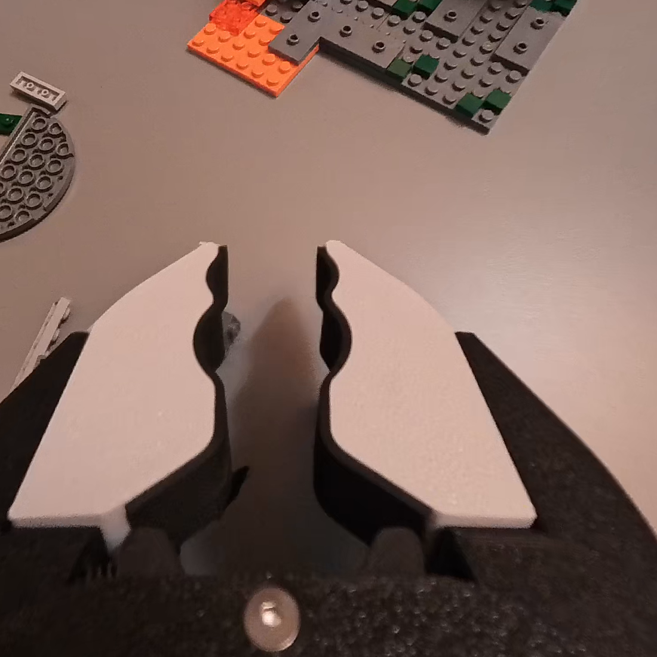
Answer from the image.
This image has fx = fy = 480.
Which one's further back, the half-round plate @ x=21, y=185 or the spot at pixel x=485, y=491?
The half-round plate @ x=21, y=185
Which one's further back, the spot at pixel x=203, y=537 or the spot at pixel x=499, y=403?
The spot at pixel x=203, y=537
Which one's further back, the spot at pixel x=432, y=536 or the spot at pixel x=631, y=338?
The spot at pixel x=631, y=338
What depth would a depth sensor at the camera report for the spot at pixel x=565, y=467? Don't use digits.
Eight centimetres
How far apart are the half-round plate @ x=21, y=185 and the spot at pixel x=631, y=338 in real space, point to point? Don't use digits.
Twenty-two centimetres
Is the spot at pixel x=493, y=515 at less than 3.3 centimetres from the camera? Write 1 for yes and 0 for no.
0
